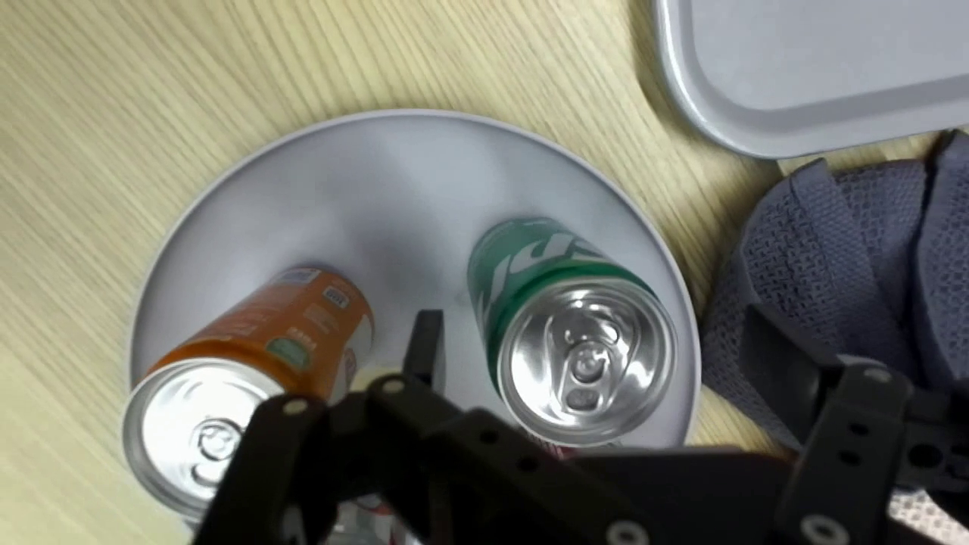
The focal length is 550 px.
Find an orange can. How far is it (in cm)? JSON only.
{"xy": [279, 319], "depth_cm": 18.5}
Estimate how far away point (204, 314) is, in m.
0.251
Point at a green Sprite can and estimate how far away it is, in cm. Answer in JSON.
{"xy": [530, 249], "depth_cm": 19.0}
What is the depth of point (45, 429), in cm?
26.7
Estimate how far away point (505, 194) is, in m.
0.248
